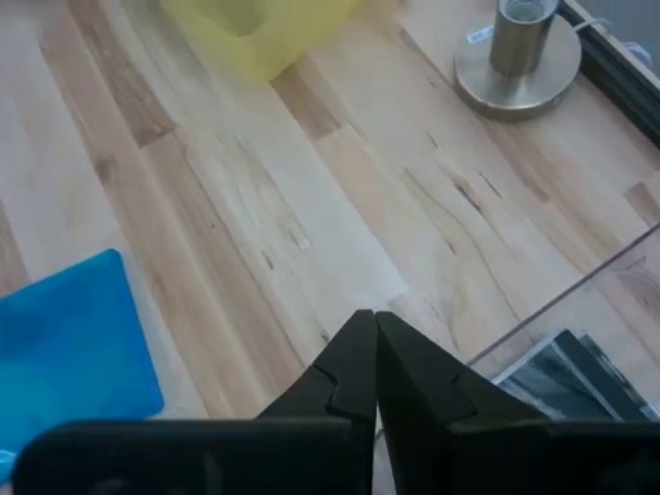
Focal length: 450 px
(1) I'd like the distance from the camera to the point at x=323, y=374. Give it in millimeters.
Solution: 70 mm
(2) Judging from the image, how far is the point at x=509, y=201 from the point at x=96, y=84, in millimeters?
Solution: 393 mm
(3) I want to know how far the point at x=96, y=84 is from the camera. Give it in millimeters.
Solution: 429 mm
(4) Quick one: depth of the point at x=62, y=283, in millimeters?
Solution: 364 mm
